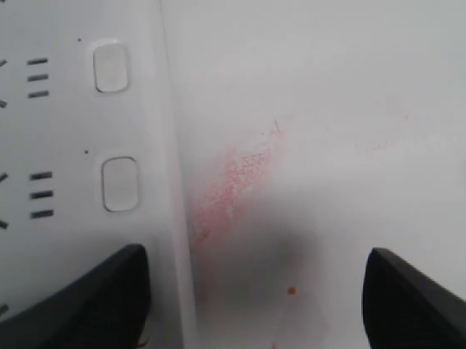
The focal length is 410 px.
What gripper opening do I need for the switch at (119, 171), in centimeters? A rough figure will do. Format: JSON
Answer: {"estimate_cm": 1}
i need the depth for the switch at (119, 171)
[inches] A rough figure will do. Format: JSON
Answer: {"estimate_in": 5}
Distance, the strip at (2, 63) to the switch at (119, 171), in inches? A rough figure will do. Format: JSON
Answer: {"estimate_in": 2}
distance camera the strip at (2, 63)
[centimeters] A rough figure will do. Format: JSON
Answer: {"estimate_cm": 14}
